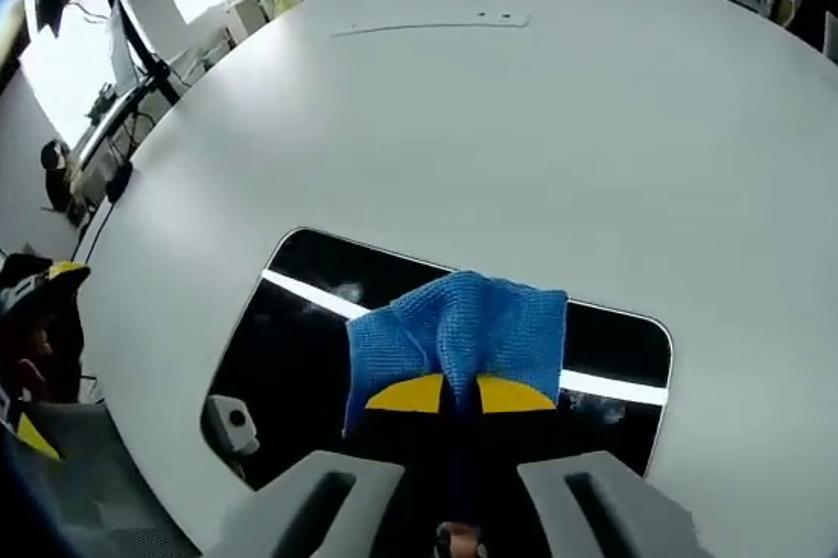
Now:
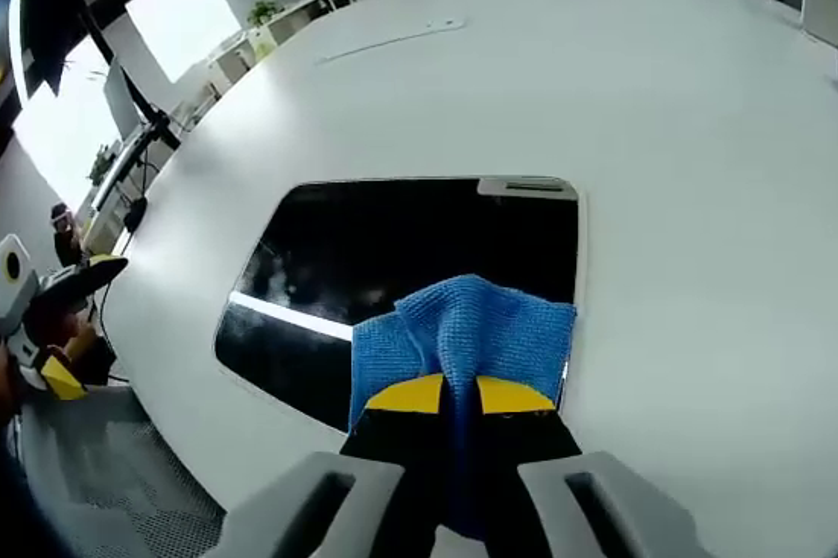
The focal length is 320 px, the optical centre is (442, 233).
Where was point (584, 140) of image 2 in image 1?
[680, 255]
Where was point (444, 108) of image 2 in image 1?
[510, 154]
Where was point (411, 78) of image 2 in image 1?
[462, 88]
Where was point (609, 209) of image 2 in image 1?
[691, 363]
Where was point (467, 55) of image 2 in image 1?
[535, 71]
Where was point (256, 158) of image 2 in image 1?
[253, 157]
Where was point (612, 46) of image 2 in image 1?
[701, 104]
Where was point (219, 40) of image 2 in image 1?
out of view
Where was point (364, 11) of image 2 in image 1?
out of view
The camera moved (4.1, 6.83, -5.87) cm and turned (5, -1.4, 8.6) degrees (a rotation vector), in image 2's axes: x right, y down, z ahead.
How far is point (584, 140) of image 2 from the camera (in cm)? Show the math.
Same point in image 1: (680, 255)
Lens distortion: too large to triangulate
Estimated depth: about 19.8 cm
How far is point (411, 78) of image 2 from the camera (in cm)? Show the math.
Same point in image 1: (462, 88)
Lens distortion: too large to triangulate
Estimated depth: about 32.5 cm
